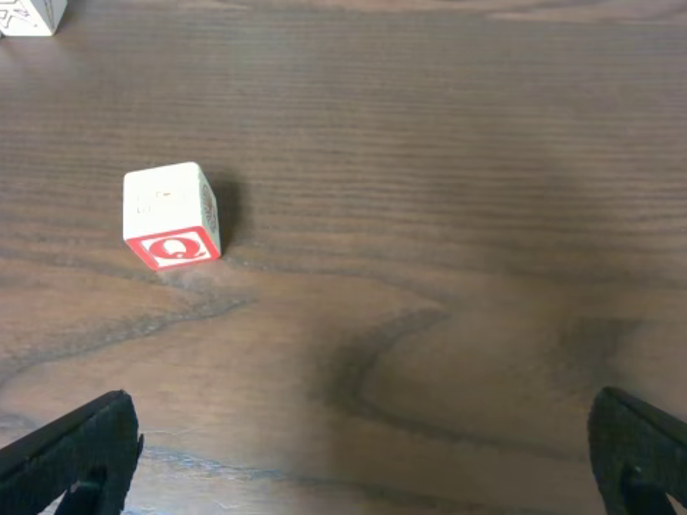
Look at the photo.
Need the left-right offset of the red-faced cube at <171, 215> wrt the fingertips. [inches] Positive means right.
-2.8

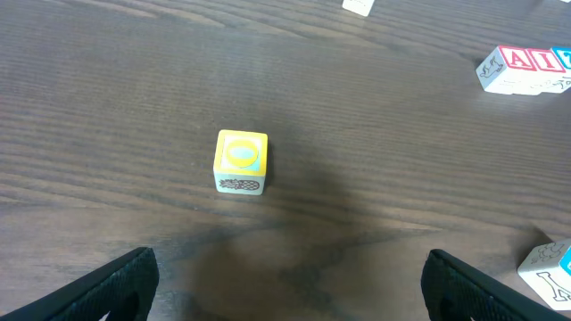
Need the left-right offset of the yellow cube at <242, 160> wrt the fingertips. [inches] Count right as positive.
-1.0

